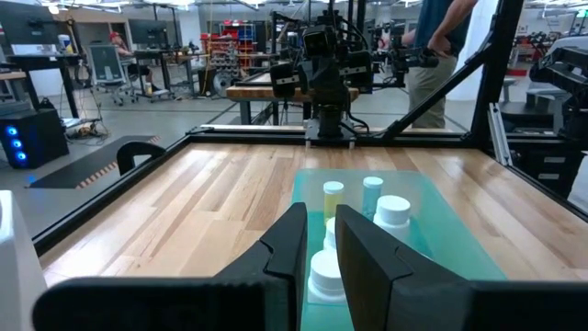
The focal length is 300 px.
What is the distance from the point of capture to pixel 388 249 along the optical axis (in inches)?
2.80

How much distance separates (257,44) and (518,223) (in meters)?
4.279

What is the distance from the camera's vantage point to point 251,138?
780mm

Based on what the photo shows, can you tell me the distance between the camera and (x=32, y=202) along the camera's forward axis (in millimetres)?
2263

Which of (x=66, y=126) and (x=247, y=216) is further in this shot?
(x=66, y=126)

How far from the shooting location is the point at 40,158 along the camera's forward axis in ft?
9.962

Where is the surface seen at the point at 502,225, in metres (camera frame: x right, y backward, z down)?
(0.296, -0.423, 0.083)

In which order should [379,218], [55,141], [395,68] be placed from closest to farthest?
[379,218], [395,68], [55,141]

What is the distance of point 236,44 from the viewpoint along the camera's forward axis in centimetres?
421.1

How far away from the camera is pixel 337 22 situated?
597 millimetres

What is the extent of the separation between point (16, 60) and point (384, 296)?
4676 mm

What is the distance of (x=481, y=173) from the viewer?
1.940 feet

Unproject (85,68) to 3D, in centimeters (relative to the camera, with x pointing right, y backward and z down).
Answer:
(-309.1, -432.6, -145.8)

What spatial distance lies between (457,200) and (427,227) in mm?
127

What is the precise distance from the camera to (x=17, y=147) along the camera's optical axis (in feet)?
9.454

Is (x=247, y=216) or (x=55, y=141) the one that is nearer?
(x=247, y=216)

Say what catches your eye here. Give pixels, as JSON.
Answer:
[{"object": "person", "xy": [441, 46]}]

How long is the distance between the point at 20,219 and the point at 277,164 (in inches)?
18.88
